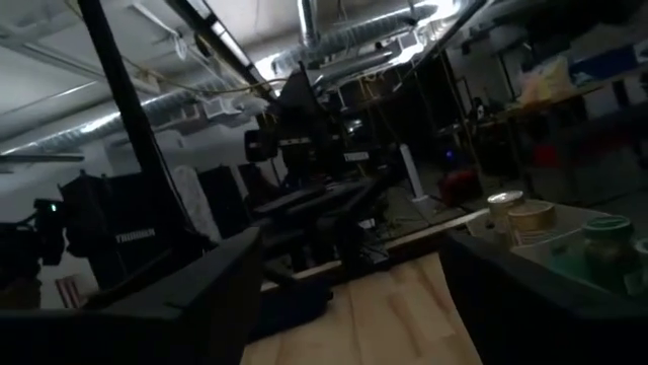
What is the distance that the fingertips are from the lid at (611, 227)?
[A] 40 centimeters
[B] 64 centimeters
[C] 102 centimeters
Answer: A
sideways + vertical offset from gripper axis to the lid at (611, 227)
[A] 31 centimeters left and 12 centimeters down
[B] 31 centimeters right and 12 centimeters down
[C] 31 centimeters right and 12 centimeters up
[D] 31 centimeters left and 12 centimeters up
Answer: B
